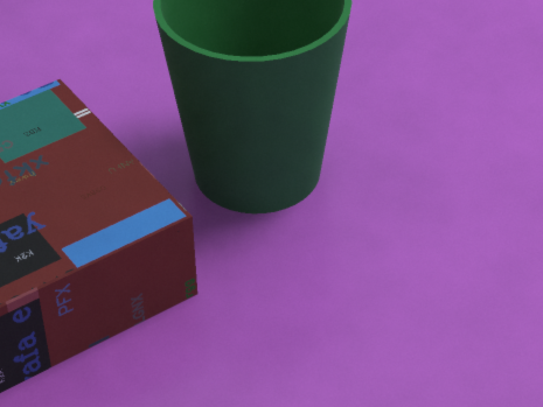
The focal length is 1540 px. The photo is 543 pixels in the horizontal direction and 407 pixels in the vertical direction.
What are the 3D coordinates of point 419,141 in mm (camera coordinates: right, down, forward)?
(68, -28, 705)

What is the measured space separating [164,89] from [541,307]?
8.51 inches

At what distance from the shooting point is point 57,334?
599 millimetres

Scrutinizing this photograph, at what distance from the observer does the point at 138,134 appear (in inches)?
28.00

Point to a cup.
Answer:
[257,99]

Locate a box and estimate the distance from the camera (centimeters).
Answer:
(12, 240), 59.6 centimeters

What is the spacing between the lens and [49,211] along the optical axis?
608mm

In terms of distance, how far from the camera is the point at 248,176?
25.69 inches

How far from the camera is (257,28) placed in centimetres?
67.8

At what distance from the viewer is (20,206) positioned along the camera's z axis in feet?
2.001

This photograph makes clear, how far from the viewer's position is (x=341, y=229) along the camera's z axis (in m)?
0.664

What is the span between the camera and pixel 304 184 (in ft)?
2.196

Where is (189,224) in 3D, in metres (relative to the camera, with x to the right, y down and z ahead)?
(-0.032, 0.008, 0.607)
